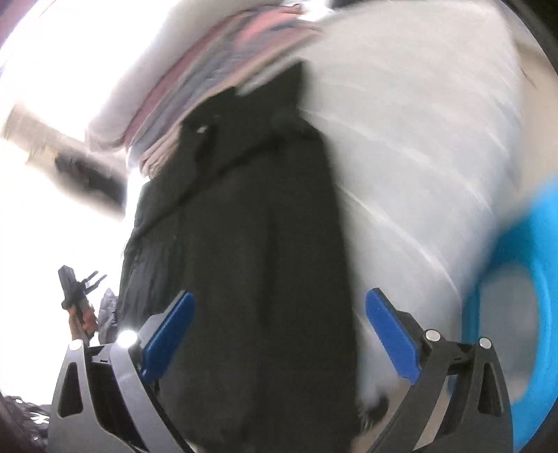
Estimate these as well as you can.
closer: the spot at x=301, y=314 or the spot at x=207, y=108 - the spot at x=301, y=314
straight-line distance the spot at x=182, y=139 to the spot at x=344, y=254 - 62.6 cm
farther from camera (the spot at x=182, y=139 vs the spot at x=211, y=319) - the spot at x=182, y=139
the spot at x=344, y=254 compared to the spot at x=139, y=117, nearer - the spot at x=344, y=254
